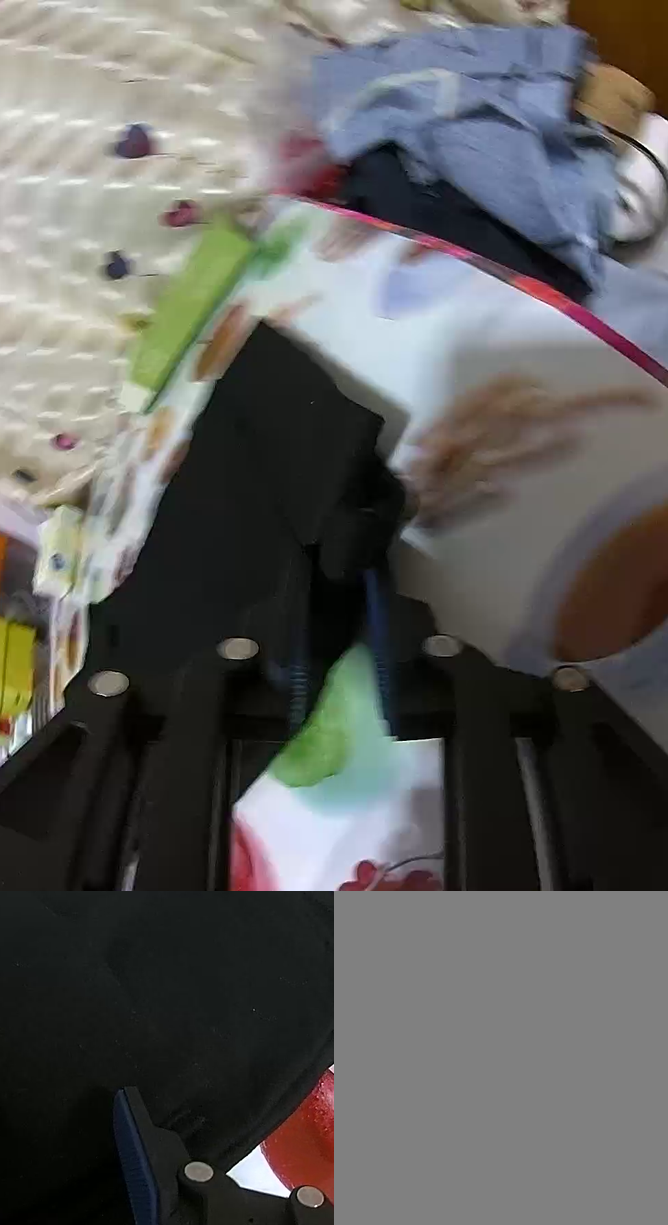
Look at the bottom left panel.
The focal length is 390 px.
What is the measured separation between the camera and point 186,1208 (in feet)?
0.260

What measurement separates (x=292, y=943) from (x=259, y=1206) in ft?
0.642

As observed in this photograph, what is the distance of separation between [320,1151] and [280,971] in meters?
0.102

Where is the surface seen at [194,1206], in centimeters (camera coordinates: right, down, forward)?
(0.7, 3.2, 8.0)

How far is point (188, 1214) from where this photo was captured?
3.08 inches

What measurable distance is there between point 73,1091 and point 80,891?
12.2 centimetres

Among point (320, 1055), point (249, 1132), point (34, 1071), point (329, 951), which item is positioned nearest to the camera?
point (34, 1071)

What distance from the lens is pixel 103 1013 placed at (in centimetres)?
15.1

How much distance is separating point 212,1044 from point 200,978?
3.9cm

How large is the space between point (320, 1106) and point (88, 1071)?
126 millimetres

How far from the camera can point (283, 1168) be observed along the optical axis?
0.162 metres

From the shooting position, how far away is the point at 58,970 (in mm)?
153

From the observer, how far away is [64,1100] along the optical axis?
127 millimetres

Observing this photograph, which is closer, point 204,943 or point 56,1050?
point 56,1050

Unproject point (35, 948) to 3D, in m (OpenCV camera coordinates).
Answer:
(-0.056, -0.048, 0.156)

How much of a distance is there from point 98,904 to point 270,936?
0.111m

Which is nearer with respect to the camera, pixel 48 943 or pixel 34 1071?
pixel 34 1071

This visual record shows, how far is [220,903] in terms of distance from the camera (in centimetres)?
23.4

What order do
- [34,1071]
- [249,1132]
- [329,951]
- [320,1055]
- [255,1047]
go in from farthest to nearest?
[329,951] > [320,1055] > [255,1047] > [249,1132] > [34,1071]

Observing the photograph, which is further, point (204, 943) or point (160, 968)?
point (204, 943)

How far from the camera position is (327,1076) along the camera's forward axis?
0.208m

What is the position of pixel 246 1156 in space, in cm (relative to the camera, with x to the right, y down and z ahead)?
(3.5, 4.1, 15.7)

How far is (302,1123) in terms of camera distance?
18.1 cm
